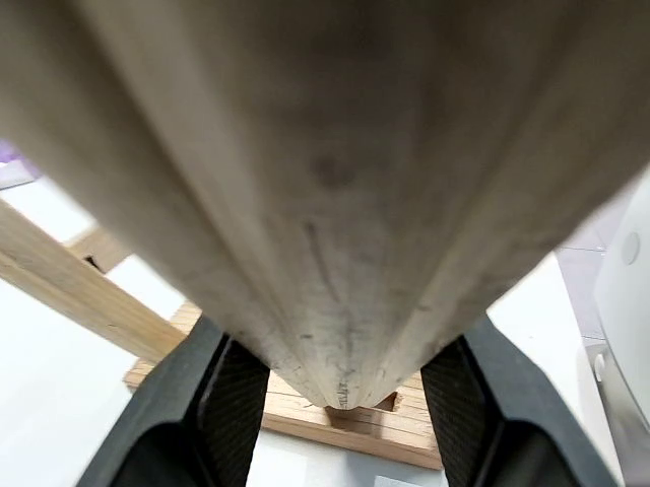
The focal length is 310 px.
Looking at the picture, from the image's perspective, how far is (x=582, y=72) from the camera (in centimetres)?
2.9

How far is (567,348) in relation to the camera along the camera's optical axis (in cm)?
24.9

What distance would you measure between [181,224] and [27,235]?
14.4 cm

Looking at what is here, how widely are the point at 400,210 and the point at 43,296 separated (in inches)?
7.17

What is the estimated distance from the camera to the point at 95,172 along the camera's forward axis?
0.036 m

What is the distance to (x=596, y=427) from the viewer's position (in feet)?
0.670

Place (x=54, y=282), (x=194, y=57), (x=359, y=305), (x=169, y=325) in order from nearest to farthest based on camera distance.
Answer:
(x=194, y=57) < (x=359, y=305) < (x=54, y=282) < (x=169, y=325)

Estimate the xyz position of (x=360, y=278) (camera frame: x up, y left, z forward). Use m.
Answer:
(-0.002, -0.004, 0.048)

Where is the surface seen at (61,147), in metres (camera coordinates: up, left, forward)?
(0.013, 0.030, 0.034)

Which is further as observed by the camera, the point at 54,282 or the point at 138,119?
the point at 54,282

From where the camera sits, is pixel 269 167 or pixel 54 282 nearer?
pixel 269 167

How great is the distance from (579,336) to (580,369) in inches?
1.30

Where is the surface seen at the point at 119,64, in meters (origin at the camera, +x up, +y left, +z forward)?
(0.019, 0.021, 0.030)

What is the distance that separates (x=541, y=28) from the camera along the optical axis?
1.06 inches

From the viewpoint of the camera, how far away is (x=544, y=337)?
0.258m

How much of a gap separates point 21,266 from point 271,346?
0.460ft

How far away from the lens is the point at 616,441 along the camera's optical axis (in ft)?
0.648

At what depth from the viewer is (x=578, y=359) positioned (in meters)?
0.241

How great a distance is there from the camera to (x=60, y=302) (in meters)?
0.150

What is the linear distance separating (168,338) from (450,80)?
0.709 ft

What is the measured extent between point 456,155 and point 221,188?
1.08 inches

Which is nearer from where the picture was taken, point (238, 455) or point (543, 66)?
point (543, 66)

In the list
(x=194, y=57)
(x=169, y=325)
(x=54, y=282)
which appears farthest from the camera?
(x=169, y=325)
